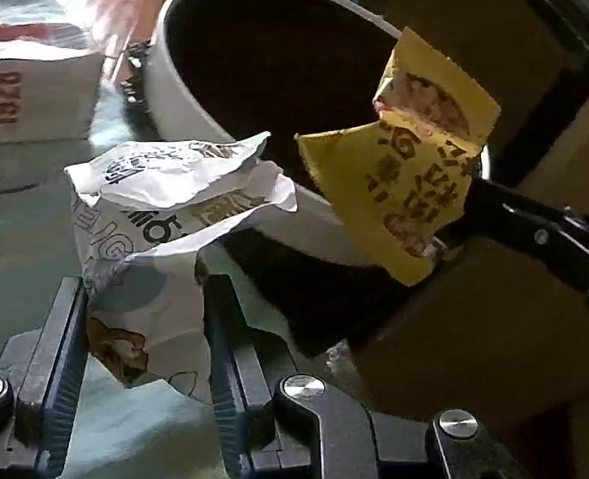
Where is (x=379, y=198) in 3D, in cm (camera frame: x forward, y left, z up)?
(16.3, -2.7, 1.2)

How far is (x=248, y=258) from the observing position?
21.9 cm

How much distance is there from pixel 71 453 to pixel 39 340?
0.074m

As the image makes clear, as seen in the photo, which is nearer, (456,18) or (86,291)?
(86,291)

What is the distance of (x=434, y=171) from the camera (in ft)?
0.516

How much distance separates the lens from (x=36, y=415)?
0.071m

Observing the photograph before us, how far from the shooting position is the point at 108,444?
0.148 metres

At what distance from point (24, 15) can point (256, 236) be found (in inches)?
7.10

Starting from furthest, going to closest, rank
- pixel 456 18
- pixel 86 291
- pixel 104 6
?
pixel 104 6
pixel 456 18
pixel 86 291

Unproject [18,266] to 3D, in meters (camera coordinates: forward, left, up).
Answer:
(0.169, 0.098, -0.012)

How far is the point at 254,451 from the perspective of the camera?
0.076m

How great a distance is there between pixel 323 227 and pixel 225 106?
0.537ft

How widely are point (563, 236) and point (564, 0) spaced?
25.8 centimetres

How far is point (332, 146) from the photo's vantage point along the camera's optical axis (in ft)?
0.514

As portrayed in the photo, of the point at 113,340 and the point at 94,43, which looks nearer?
the point at 113,340

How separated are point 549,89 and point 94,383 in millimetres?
350

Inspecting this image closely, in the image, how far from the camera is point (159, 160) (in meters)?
0.119

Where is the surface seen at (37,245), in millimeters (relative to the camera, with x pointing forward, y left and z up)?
(177, 94, -4)

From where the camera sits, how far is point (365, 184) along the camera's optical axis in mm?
161

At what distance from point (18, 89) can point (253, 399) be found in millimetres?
163

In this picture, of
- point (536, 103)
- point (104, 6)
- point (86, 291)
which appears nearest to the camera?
point (86, 291)

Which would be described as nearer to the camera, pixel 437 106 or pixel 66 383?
pixel 66 383

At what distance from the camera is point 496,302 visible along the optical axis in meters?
0.437
